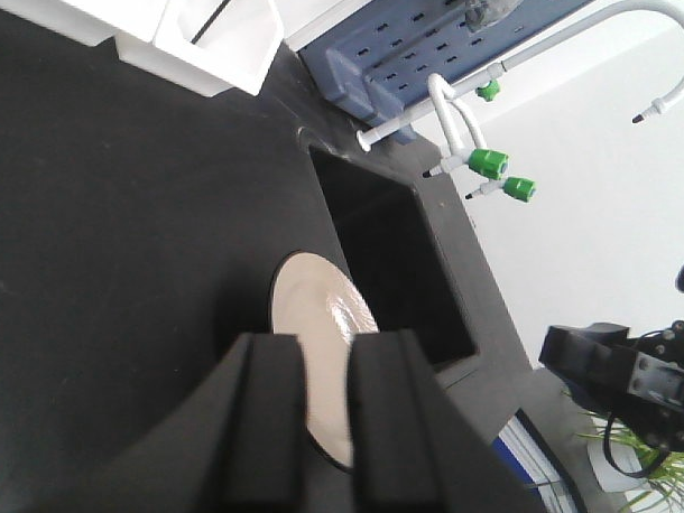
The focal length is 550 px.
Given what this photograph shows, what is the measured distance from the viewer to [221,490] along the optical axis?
0.077m

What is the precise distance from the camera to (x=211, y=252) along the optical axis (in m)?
0.528

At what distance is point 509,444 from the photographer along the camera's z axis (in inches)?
48.11

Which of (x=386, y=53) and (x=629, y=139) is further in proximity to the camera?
(x=629, y=139)

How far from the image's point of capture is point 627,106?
4.593 feet

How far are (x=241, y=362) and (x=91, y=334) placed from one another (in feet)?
1.038

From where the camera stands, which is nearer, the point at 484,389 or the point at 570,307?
the point at 484,389

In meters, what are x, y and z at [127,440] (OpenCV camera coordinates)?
(-0.142, 0.122, 0.373)

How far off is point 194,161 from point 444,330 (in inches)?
26.37

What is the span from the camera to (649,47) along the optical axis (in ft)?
4.463

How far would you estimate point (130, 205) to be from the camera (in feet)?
1.513

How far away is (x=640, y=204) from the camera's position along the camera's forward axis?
4.587 feet

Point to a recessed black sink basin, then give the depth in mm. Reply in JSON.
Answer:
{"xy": [394, 274], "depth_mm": 1121}

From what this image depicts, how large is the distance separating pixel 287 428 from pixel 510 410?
3.604ft

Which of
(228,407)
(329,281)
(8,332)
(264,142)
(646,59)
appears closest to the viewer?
(228,407)

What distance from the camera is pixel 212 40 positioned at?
601 millimetres

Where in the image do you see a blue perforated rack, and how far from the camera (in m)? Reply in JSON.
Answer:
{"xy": [424, 50], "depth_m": 0.983}

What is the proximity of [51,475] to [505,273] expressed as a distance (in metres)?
1.269

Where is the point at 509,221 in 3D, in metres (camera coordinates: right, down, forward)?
(0.434, -0.092, 1.445)
